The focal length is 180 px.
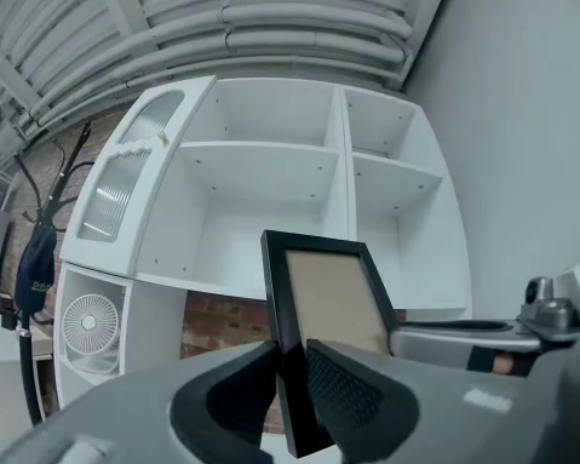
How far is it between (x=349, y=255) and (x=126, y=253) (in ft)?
1.268

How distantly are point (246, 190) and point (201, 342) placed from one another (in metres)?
0.520

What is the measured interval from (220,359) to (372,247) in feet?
1.923

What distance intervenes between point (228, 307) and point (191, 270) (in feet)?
0.545

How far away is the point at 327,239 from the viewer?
16.7cm

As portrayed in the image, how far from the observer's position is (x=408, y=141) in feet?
1.823

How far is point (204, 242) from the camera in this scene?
56.6 cm

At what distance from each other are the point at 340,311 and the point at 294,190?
457mm

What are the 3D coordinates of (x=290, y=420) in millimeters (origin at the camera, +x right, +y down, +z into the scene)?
(-1, 123, 84)

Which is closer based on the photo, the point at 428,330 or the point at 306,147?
the point at 428,330

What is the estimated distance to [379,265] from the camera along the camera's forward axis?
0.551 meters

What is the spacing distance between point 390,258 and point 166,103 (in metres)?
0.888

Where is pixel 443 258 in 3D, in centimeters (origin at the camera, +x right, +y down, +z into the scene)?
(38.1, 5.8, 36.8)

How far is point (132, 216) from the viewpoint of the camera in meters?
0.309

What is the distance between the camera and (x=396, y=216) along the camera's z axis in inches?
23.74

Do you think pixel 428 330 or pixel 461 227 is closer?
pixel 428 330

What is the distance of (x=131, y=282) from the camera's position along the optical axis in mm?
282

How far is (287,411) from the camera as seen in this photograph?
8.7cm

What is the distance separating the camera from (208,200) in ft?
2.001

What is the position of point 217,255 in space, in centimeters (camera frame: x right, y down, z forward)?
(-22.9, 7.0, 55.2)

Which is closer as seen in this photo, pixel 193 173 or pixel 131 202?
pixel 131 202

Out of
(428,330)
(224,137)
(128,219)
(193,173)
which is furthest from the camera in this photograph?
(224,137)

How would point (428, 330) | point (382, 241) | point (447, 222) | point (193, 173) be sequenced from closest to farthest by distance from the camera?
point (428, 330)
point (447, 222)
point (193, 173)
point (382, 241)
